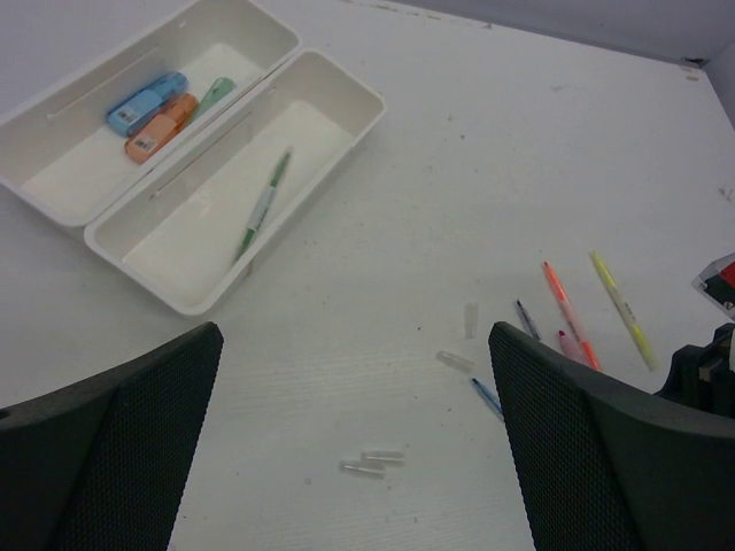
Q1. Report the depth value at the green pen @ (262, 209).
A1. ~39.9cm

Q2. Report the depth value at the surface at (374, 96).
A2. ~42.3cm

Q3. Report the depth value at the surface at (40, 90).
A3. ~38.1cm

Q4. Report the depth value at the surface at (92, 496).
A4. ~8.3cm

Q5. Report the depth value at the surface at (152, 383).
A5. ~10.4cm

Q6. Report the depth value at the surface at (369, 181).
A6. ~45.7cm

